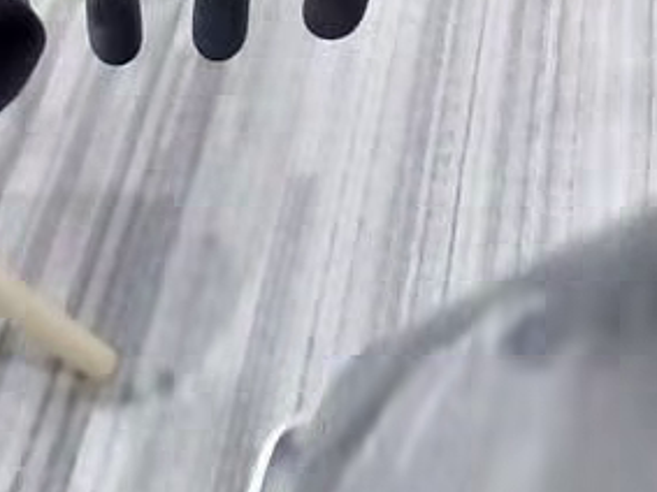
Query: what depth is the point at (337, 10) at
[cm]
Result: approx. 16.6 cm
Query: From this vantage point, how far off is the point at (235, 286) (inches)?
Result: approx. 18.8 in
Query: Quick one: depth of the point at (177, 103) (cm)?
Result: approx. 57.0 cm
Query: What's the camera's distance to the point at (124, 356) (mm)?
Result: approx. 473 mm
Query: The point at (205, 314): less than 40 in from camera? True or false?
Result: true
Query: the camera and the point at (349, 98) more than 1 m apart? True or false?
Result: false
